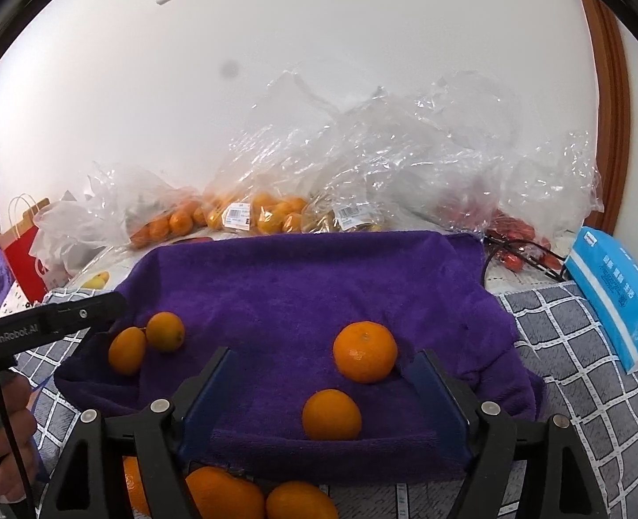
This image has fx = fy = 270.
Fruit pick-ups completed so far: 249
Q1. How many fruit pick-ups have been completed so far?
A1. 249 fruit pick-ups have been completed so far.

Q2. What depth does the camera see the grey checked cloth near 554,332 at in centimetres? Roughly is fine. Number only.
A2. 16

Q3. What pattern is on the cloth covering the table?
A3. It has a checked pattern of pale lines on grey.

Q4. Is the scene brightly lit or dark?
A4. Bright

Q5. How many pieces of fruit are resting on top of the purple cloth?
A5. There are four pieces of fruit on the purple cloth.

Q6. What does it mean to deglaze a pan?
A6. Adding liquid to loosen browned bits

